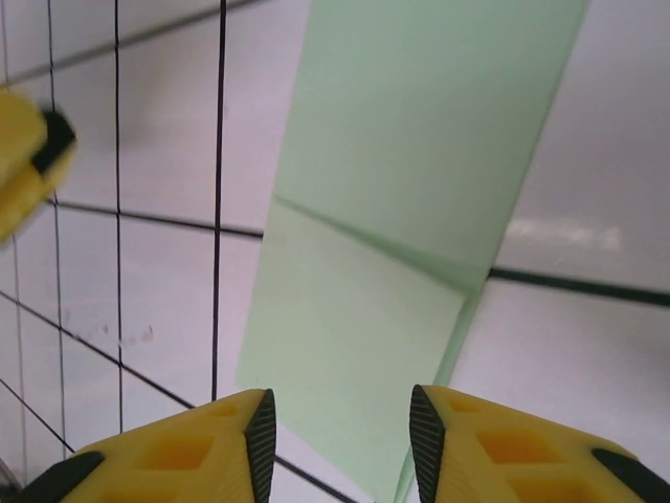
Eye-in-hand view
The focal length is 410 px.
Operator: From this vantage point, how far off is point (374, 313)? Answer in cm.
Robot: 15.0
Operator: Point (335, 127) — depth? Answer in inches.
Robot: 6.1
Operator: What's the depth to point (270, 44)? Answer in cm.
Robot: 17.0
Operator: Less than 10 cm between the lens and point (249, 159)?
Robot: no
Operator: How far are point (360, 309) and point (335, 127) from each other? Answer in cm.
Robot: 6.8
